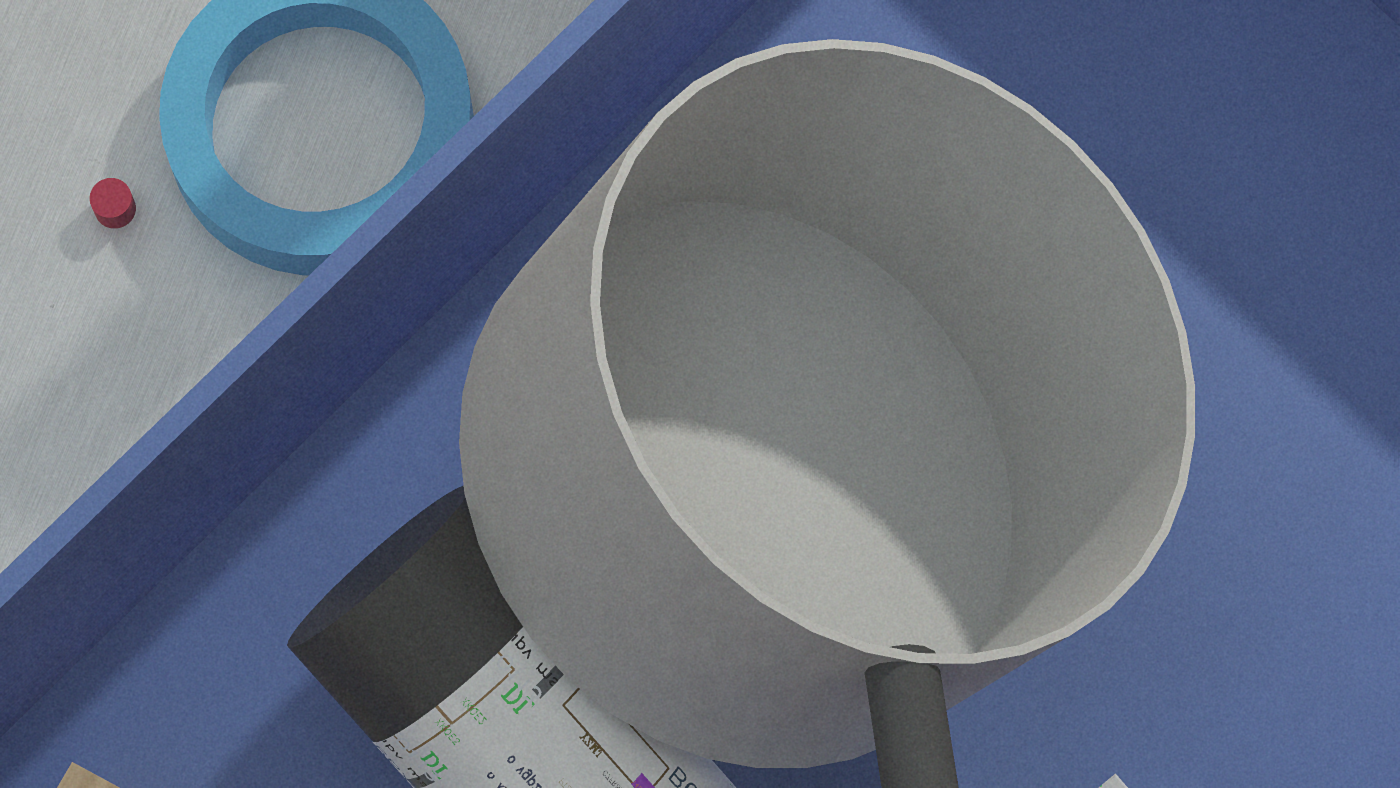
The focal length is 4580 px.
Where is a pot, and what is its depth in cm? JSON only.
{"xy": [827, 411], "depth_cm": 147.7}
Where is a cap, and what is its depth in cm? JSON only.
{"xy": [112, 203], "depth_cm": 158.1}
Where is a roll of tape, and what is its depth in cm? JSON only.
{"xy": [216, 62], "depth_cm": 158.2}
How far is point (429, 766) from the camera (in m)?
1.42
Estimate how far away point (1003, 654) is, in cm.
133.8
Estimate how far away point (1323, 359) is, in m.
1.57
